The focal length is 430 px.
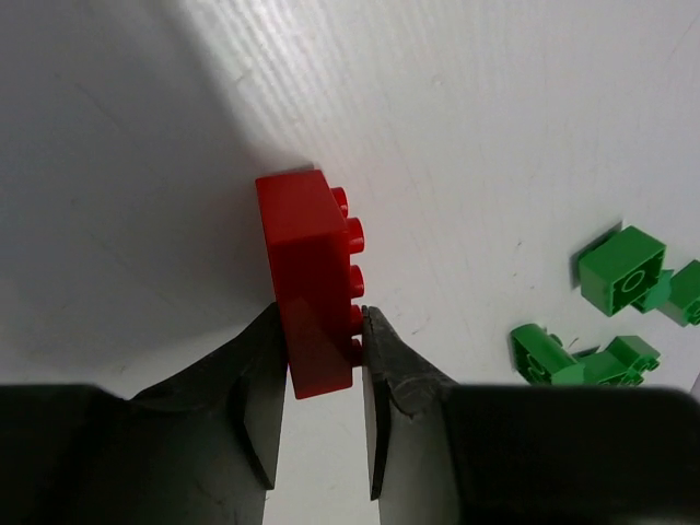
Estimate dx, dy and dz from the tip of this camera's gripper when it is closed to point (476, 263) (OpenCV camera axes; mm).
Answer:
(63, -18, 33)

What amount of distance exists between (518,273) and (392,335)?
11.4 cm

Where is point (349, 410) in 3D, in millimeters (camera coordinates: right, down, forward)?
(4, 71, 211)

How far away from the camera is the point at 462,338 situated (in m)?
0.21

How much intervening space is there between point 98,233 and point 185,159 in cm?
3.0

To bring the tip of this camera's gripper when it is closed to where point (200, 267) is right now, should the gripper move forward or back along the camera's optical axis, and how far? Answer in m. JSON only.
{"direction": "back", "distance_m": 0.019}

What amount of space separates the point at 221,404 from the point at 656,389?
55 millimetres

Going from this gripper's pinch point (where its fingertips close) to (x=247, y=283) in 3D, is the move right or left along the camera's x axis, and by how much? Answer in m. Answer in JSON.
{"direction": "left", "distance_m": 0.026}

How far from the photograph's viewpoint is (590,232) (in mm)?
204

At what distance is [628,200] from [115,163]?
0.705ft

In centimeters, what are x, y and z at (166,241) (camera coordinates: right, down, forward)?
(-4.9, -0.7, 12.1)

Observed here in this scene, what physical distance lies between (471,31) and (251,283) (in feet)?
0.33

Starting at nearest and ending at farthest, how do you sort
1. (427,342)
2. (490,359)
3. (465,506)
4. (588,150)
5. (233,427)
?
1. (465,506)
2. (233,427)
3. (588,150)
4. (427,342)
5. (490,359)

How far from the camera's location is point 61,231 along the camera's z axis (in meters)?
0.11

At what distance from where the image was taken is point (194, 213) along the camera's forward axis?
0.391 feet

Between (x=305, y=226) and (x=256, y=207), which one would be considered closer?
(x=305, y=226)

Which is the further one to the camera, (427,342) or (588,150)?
(427,342)

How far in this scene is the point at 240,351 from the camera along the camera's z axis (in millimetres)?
99

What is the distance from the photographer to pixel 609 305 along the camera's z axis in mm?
208

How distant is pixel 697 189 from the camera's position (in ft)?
0.73

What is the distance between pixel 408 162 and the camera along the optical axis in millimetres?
138

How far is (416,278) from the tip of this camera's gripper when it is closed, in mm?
44

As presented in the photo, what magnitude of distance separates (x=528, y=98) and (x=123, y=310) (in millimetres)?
146

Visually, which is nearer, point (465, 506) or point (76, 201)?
point (465, 506)

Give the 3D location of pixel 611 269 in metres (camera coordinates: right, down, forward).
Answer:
(0.126, 0.001, 0.198)

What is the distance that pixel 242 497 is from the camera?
0.08m

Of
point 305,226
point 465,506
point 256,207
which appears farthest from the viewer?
point 256,207
